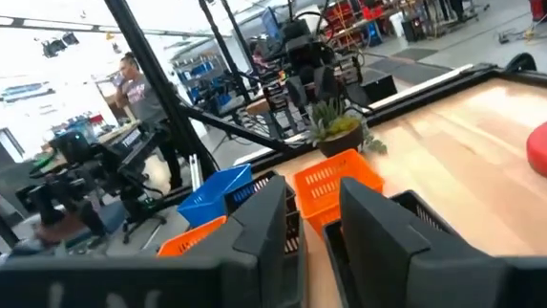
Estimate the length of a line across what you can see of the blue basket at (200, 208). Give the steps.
Physical size ≈ 17.0 cm
Edges: (189, 221), (249, 166)
Size in the image = √((249 - 189)² + (221 - 166)²) = 81 px
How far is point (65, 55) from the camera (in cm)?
356.8
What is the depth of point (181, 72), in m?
4.06
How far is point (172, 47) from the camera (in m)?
4.07
